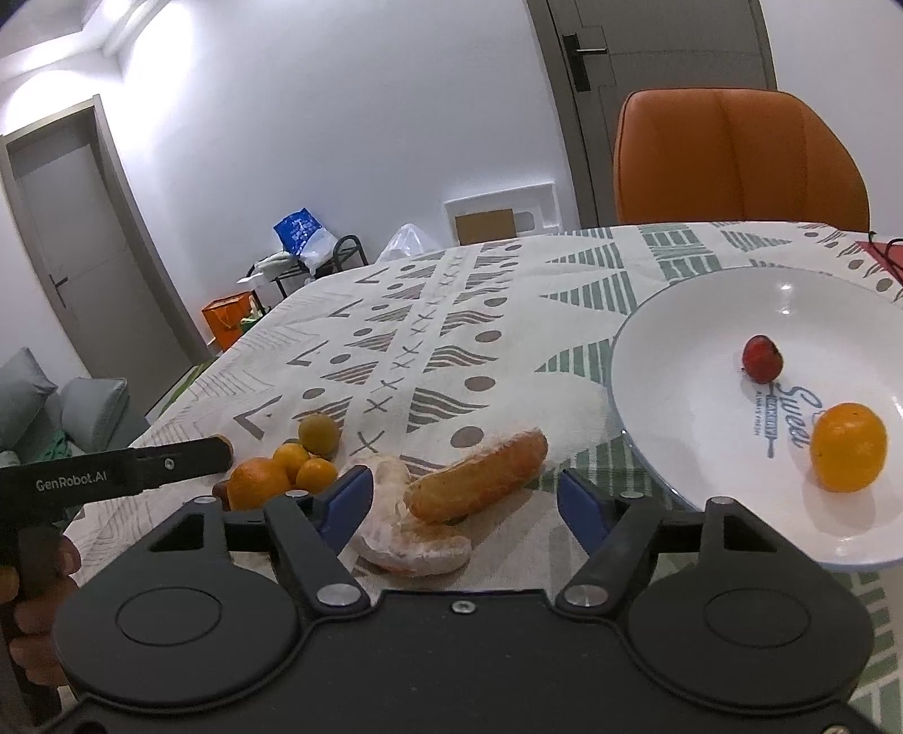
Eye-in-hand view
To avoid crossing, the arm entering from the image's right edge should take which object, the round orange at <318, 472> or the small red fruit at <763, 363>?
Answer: the small red fruit
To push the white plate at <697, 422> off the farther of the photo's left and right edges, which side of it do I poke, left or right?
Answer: right
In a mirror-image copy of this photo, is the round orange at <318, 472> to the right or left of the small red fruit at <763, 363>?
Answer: right
